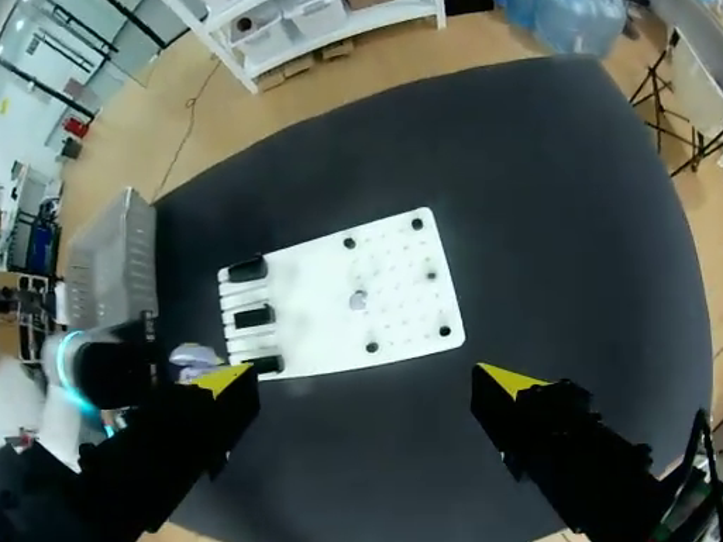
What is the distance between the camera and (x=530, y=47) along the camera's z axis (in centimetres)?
105.0

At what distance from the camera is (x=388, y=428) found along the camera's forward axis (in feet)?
1.009

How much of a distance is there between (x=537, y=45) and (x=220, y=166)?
1.676 meters

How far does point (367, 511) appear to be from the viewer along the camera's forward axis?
0.966ft

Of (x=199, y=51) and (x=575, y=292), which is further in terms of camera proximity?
(x=199, y=51)

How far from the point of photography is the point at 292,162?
1.286 feet

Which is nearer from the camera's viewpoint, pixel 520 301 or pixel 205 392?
pixel 205 392

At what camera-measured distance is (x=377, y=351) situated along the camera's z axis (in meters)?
0.317

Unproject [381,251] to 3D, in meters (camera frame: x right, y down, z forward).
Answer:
(0.022, -0.022, 0.332)

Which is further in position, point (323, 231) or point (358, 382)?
point (323, 231)

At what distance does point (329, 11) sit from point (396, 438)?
5.378 feet

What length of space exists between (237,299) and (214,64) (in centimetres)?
228.6

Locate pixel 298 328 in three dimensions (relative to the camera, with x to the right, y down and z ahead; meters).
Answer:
(-0.076, 0.069, 0.346)

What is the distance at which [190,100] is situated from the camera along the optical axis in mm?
1653

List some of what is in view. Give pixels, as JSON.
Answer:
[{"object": "board", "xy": [345, 296]}]

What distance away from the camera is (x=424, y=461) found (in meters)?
0.290

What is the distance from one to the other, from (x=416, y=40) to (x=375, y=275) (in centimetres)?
156.4

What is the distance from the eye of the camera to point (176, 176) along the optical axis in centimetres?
153.4
